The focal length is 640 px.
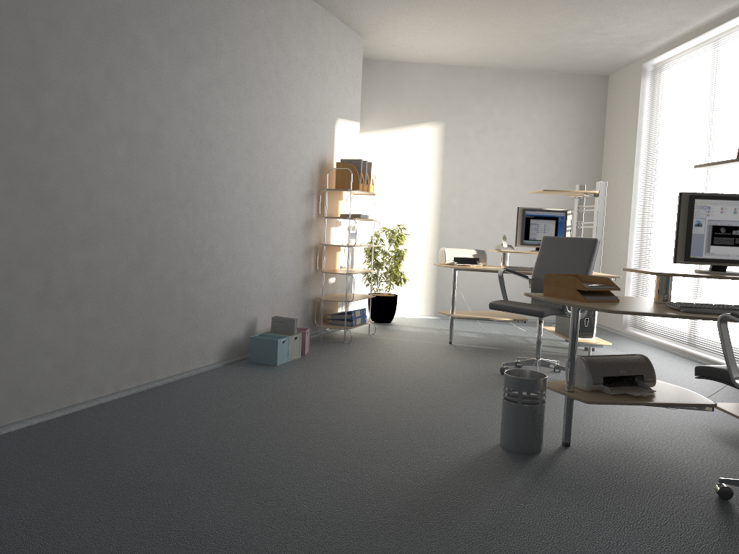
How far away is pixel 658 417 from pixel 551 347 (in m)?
2.24

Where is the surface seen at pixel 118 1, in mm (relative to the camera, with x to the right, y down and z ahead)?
(-1380, -1515, 3521)

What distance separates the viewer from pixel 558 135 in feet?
25.1

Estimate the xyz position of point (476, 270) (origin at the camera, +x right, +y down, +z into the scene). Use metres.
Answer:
(0.98, -0.06, 5.86)

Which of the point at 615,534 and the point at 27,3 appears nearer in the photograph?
the point at 615,534

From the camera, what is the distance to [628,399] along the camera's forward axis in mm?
3070

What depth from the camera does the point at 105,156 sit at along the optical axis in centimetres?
351

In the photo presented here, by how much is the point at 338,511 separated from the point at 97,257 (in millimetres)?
2039

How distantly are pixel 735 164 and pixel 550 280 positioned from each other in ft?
3.66

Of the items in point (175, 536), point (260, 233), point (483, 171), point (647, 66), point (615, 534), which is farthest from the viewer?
point (483, 171)

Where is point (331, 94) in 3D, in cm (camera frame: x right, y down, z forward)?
(-36, -171, 601)

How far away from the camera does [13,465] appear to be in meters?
2.64

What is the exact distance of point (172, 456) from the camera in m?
2.82

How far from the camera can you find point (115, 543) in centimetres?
205

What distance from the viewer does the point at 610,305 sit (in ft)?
9.96

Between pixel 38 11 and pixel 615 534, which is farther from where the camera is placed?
pixel 38 11

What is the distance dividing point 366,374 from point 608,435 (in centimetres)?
174

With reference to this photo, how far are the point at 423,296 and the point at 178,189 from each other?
162 inches

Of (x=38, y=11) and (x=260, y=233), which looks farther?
(x=260, y=233)

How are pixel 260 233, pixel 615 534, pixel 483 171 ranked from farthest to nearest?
pixel 483 171 → pixel 260 233 → pixel 615 534

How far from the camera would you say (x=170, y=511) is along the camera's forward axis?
2300 millimetres

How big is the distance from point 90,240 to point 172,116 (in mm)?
1004

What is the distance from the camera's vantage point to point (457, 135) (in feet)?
24.8
